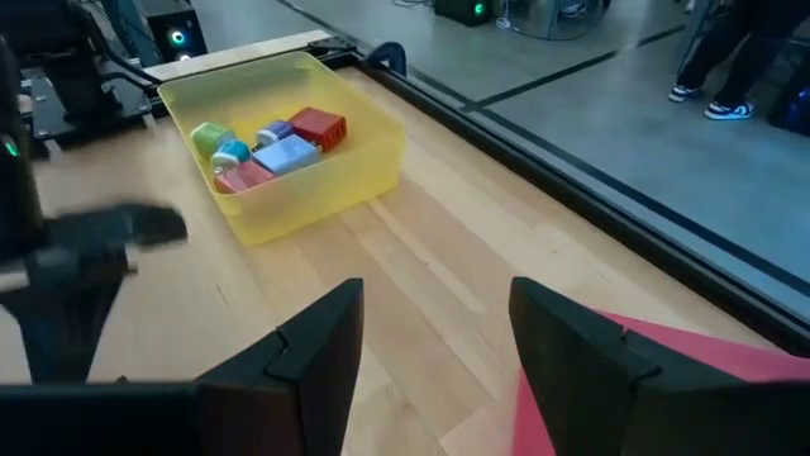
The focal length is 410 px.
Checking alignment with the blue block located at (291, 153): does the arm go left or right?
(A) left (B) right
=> A
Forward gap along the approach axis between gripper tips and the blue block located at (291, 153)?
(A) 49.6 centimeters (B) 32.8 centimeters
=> B
